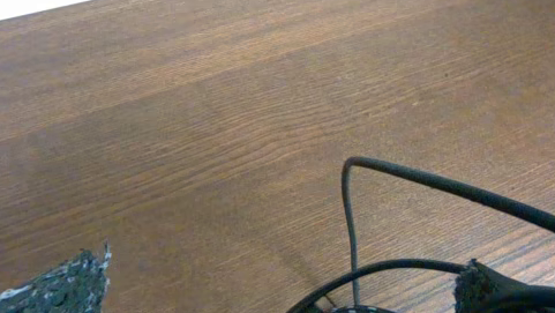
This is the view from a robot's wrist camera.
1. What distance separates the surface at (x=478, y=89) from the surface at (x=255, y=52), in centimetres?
22.5 centimeters
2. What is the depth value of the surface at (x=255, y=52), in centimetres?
37.2 centimeters
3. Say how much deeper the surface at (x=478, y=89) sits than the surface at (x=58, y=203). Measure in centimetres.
7.8 centimeters
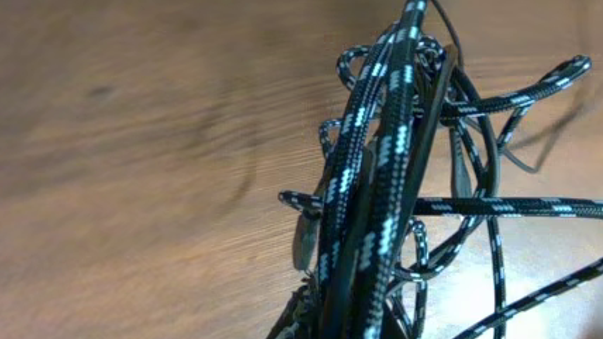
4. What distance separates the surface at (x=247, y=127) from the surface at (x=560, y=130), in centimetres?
31.2 centimeters
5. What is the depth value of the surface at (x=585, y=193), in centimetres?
43.2 centimeters
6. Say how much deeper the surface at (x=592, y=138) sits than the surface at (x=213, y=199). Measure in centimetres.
14.4 centimeters
